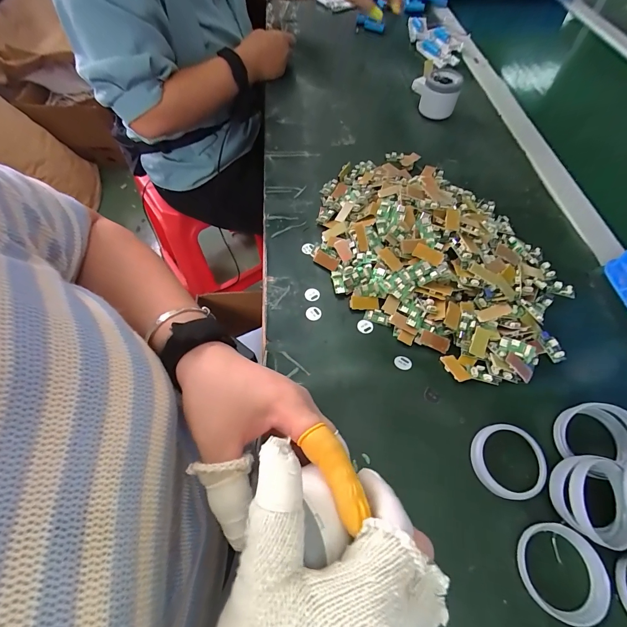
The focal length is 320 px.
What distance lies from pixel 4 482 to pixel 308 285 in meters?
0.284

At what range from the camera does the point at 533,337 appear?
340 millimetres

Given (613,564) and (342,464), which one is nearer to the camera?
(342,464)

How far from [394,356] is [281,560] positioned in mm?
217

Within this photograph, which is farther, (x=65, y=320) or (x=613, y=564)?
(x=613, y=564)

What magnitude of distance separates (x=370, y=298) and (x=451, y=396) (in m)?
0.127

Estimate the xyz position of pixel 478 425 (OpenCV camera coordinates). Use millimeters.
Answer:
(149, 101, 291)

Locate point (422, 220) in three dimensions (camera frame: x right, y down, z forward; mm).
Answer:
(123, -105, 363)

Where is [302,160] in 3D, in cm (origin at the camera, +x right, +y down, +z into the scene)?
(-1.7, -23.1, 48.6)

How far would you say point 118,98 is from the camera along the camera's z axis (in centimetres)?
49.6

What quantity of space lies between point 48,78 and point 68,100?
117 mm

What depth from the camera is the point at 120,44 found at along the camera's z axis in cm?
46.1

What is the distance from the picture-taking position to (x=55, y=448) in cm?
14.9

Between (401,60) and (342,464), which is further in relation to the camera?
(401,60)

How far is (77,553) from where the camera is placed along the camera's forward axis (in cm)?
14.0

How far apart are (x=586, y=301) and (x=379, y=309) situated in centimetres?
25.3

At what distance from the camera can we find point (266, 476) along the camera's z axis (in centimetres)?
15.5

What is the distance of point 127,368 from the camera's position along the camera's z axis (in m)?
0.188

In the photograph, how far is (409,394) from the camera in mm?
304

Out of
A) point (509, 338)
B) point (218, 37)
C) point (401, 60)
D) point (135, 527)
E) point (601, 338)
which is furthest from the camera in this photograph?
point (401, 60)

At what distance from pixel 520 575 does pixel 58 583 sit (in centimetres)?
29.5

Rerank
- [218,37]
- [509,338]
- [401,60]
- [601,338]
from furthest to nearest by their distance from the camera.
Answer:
[401,60]
[218,37]
[601,338]
[509,338]

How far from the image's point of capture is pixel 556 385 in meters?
0.315
